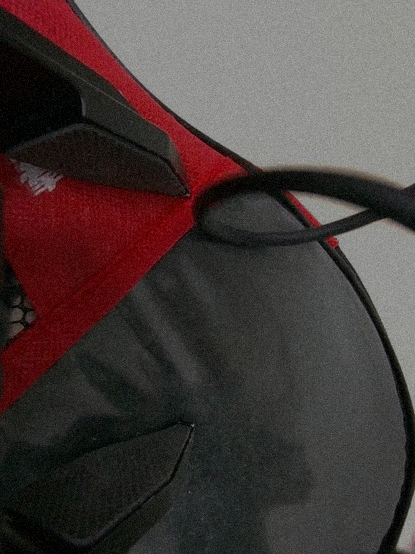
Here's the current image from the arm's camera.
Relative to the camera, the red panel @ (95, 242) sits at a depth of 0.094 meters.
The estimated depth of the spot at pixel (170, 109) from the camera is 0.125 meters.
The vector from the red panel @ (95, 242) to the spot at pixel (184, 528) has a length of 0.087 meters.
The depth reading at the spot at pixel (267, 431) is 0.113 meters.
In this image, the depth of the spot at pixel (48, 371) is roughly 0.089 meters.
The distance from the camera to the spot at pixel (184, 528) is 0.099 meters.
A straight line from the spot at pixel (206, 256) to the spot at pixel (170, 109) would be 0.058 meters long.
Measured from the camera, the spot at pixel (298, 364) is 0.119 meters away.
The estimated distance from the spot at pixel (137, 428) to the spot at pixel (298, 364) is 0.058 meters.
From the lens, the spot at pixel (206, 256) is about 0.112 meters away.
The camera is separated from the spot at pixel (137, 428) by 0.097 meters.
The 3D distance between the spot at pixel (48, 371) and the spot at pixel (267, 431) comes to 0.072 meters.
